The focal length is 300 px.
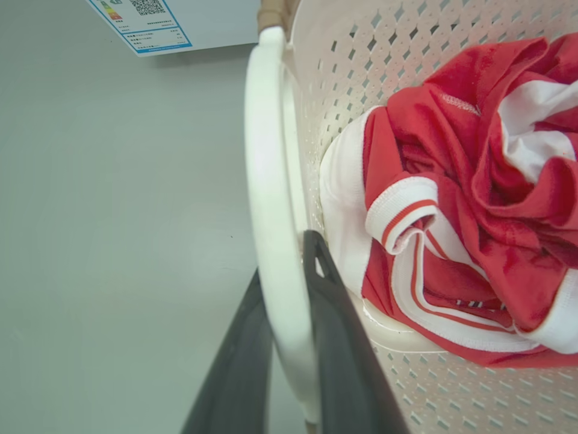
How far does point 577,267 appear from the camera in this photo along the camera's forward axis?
150 mm

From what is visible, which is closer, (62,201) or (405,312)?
(405,312)

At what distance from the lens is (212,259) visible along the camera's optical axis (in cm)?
29.7

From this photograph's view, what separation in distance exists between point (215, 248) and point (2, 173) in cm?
29.2

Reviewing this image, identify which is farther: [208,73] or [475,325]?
[208,73]

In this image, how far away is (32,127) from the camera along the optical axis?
0.354 m

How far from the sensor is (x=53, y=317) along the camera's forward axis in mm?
338

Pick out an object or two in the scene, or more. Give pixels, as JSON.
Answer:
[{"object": "white loop handle", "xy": [263, 150]}]

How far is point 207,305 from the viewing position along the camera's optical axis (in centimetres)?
30.3

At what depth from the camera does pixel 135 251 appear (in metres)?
0.347

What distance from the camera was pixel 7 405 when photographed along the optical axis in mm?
326

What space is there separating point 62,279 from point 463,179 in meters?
0.421

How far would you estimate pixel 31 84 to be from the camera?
35.7cm

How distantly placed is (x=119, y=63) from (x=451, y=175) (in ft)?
1.282

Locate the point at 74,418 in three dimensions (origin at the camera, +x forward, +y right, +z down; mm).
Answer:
(324, -250, 235)

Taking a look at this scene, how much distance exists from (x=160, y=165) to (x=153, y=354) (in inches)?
8.73

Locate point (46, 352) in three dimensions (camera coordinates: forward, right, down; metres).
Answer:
(0.334, -0.287, 0.161)

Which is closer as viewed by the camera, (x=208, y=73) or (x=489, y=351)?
(x=489, y=351)
